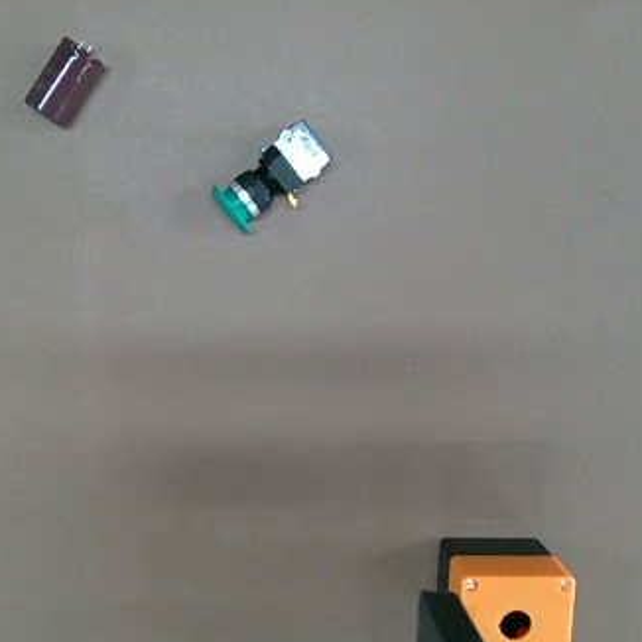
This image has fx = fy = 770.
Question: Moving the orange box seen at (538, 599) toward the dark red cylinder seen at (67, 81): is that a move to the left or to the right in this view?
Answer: left

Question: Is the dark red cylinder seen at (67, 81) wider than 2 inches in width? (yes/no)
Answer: No

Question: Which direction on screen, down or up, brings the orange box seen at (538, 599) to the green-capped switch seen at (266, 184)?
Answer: up

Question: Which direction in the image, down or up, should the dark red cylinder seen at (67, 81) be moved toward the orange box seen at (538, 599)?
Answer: down

